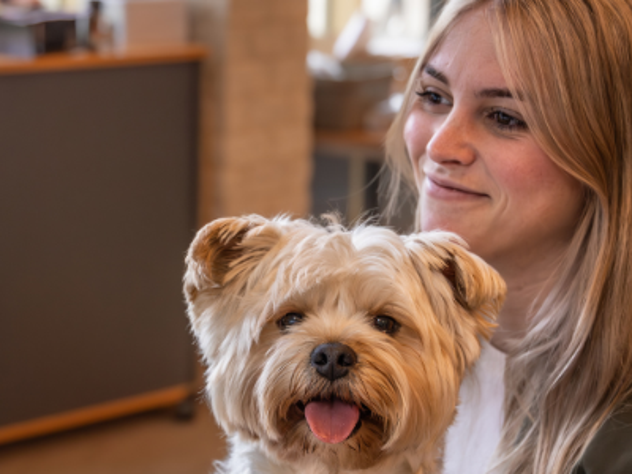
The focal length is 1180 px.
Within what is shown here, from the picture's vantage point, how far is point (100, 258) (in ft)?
10.4

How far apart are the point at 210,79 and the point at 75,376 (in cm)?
91

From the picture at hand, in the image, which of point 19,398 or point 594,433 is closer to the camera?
point 594,433

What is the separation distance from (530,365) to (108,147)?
2.08m

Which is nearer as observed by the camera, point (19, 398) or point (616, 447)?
point (616, 447)

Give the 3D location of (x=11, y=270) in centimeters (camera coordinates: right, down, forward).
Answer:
(-79, 9, 301)

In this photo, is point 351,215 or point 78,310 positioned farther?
point 351,215

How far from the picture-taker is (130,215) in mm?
3171

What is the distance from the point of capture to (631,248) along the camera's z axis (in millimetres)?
1088

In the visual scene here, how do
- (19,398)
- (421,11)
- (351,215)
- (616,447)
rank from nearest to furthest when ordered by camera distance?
(616,447)
(19,398)
(351,215)
(421,11)

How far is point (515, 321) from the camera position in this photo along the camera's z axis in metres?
1.23

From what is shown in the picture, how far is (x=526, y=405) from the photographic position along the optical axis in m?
1.17

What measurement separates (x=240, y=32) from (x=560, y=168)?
2.20 meters

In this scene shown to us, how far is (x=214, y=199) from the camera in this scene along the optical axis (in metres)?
3.33

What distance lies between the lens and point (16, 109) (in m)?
2.89

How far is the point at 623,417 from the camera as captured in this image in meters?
1.06

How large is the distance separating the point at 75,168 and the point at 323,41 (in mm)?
3552

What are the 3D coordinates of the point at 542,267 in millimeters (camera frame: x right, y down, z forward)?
(227, 31, 1206)

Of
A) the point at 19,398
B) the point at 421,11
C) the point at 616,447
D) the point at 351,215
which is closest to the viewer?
the point at 616,447

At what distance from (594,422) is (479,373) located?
0.21 metres

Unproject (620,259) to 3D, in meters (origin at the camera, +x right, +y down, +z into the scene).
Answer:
(0.27, 0.02, 1.09)

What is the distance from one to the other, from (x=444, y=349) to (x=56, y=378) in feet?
7.88

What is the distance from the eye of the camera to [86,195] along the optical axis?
308cm
